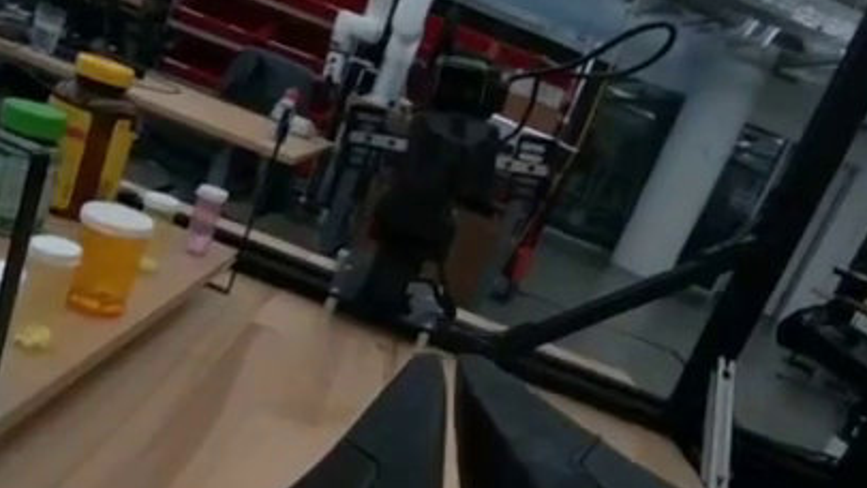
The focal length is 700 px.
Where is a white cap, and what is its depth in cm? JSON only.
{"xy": [108, 215], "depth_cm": 44.2}
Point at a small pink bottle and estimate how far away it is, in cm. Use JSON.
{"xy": [213, 197], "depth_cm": 62.0}
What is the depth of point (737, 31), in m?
4.616
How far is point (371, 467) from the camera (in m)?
0.069
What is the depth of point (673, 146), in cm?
481.1
